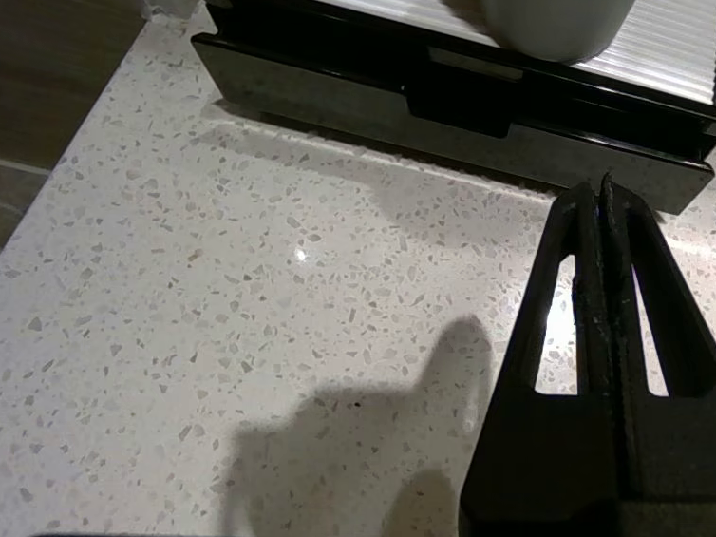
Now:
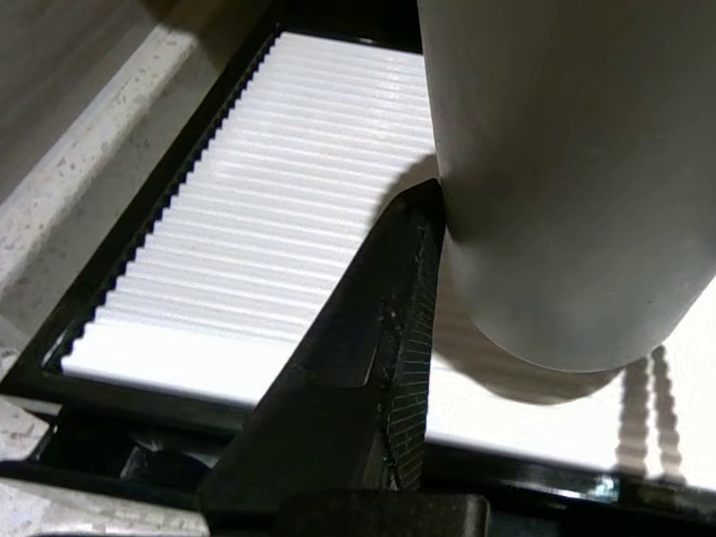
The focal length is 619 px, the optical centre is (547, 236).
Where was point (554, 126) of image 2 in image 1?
out of view
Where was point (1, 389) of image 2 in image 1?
out of view
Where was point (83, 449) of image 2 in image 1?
[247, 33]
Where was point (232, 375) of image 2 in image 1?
out of view
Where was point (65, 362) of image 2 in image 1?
out of view
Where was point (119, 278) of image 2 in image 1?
out of view
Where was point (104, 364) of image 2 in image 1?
out of view
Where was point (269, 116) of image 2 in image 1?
out of view
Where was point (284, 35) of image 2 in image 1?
out of view
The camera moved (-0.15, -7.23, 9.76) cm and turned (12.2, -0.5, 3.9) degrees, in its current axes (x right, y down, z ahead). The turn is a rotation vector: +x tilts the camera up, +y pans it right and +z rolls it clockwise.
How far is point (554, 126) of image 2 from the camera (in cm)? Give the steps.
Match in image 1: out of view, so can't triangulate
Estimated depth ≈ 7.3 cm
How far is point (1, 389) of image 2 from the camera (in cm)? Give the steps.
Match in image 1: out of view, so can't triangulate
Estimated depth ≈ 15.0 cm
